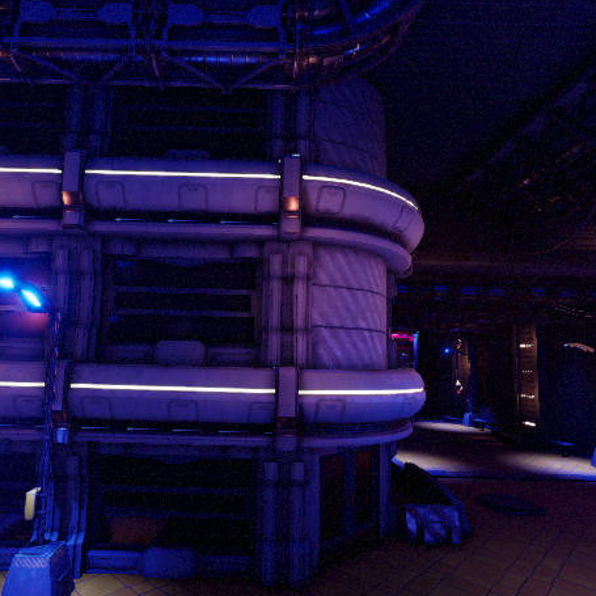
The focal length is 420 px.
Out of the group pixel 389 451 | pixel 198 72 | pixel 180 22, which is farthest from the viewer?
pixel 389 451

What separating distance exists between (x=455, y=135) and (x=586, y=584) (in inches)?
521

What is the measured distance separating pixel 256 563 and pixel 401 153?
47.1 ft

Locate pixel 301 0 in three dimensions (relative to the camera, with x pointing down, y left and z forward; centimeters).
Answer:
(-499, -1, 736)

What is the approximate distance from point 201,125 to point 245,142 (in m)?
1.23

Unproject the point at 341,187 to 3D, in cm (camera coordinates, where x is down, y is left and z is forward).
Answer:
(-243, -89, 964)

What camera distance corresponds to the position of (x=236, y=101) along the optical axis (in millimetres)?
10937

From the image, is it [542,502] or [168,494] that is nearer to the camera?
[168,494]

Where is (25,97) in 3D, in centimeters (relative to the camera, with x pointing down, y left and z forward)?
(-517, 707, 1034)

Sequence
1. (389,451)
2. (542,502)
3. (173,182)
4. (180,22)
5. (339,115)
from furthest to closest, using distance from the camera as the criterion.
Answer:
(542,502), (389,451), (339,115), (173,182), (180,22)

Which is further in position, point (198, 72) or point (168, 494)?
point (168, 494)

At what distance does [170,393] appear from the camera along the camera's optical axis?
333 inches

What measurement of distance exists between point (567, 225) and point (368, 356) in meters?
14.2

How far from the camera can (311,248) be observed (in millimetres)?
10061

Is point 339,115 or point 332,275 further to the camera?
point 339,115

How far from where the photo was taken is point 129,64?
7.46 meters

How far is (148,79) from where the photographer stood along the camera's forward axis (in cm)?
787

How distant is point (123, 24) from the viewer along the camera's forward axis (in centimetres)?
700

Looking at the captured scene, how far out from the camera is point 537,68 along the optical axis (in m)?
12.1

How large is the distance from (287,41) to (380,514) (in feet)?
38.0

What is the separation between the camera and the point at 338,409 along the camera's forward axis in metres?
8.95

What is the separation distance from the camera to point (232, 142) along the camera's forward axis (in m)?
10.8

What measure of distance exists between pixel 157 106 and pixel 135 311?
5.28 meters
